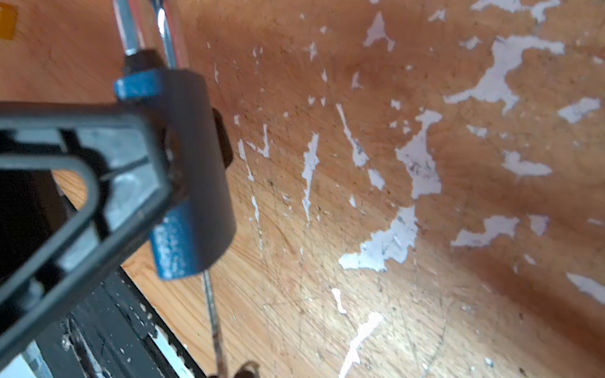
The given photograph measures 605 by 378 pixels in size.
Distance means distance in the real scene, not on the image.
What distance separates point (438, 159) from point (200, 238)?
0.120 metres

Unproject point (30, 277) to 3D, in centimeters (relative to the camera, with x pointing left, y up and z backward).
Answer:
(4.7, -1.4, -6.4)

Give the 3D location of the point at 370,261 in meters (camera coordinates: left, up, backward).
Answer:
(-0.026, -0.028, -0.180)

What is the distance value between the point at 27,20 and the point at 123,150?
42.3cm

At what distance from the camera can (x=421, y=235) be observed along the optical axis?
171mm

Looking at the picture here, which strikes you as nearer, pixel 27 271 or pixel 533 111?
pixel 27 271

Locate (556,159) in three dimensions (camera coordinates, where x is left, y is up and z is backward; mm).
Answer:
(-81, 10, -150)

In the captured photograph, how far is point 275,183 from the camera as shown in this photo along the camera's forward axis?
0.205 meters

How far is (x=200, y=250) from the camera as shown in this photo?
0.233ft

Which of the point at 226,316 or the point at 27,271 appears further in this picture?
the point at 226,316

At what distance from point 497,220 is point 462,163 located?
2.2 cm

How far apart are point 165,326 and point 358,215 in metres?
0.145

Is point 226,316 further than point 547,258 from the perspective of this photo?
Yes

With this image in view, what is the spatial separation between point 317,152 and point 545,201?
0.087 meters

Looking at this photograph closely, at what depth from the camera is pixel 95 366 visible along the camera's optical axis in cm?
27.9

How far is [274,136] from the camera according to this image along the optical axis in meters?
0.207

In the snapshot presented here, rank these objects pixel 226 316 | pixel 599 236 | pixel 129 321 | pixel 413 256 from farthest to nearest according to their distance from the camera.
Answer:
1. pixel 129 321
2. pixel 226 316
3. pixel 413 256
4. pixel 599 236

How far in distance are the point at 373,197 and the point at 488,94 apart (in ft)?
0.182

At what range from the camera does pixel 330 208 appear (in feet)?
0.623

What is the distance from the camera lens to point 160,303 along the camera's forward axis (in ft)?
0.810

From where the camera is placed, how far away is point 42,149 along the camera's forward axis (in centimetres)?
6.1

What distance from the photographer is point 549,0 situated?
0.151 m

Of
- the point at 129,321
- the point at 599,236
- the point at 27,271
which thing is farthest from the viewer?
the point at 129,321
